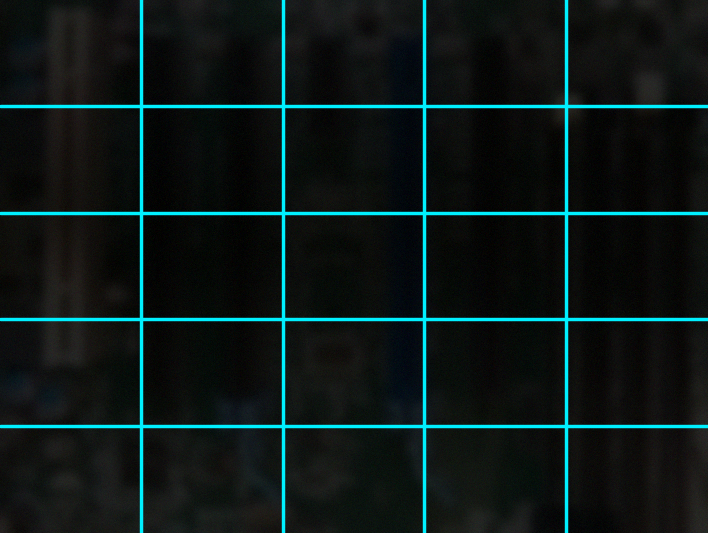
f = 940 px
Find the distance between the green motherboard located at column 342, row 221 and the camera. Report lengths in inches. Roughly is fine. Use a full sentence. Measured from the camera, the green motherboard located at column 342, row 221 is 10 inches away.
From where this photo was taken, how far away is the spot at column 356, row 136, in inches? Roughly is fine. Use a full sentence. The distance between the lens and the spot at column 356, row 136 is 10 inches.
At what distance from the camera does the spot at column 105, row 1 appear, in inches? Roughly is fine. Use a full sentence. The estimated depth of the spot at column 105, row 1 from the camera is 10 inches.
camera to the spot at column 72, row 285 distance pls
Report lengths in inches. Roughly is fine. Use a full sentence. The distance from the camera to the spot at column 72, row 285 is 9 inches.
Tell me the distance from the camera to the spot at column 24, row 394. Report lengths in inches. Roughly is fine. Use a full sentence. From the look of it, the spot at column 24, row 394 is 10 inches from the camera.
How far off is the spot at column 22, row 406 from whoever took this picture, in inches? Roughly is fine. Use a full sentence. The camera sees the spot at column 22, row 406 at a depth of 10 inches.
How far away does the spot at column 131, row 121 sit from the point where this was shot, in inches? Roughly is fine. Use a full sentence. From where the picture was taken, the spot at column 131, row 121 is about 10 inches away.
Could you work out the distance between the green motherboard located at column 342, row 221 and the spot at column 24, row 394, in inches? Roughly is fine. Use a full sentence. A string stretched from the green motherboard located at column 342, row 221 to the spot at column 24, row 394 would measure 3 inches.
